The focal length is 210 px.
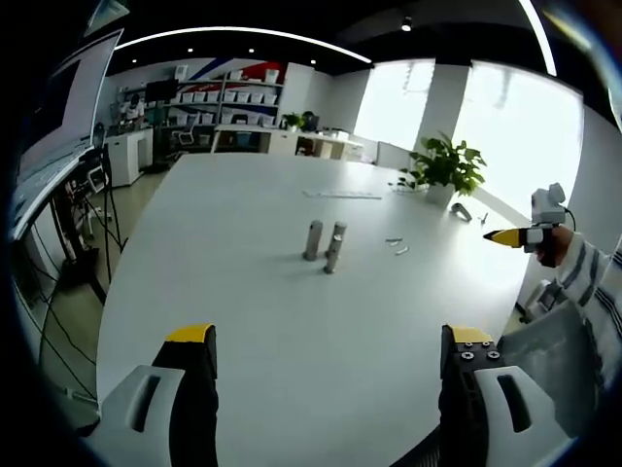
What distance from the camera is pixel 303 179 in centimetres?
71.5

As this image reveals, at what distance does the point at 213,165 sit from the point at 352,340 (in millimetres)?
770

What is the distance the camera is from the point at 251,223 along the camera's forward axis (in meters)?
0.396

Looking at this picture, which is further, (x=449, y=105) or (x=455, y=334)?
(x=449, y=105)

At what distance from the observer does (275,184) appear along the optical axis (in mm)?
615

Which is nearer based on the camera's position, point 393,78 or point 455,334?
point 455,334

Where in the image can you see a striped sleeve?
(583, 276)

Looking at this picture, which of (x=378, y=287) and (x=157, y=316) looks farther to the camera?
(x=378, y=287)

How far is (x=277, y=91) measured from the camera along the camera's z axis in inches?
155.29

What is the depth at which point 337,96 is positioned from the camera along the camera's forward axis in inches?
170.99

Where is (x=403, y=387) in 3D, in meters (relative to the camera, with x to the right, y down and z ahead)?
(0.089, 0.167, 0.175)

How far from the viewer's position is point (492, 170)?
1.779 meters

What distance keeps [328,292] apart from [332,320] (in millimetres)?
49

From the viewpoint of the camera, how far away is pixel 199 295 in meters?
0.223

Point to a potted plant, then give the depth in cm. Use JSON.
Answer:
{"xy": [447, 165], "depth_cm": 80.6}

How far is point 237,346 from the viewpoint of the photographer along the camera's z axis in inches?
7.24

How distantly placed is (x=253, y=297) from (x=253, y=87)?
17.019 ft

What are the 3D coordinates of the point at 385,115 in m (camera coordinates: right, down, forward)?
(1.135, -2.308, 3.258)

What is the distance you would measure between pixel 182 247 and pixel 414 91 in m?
3.791
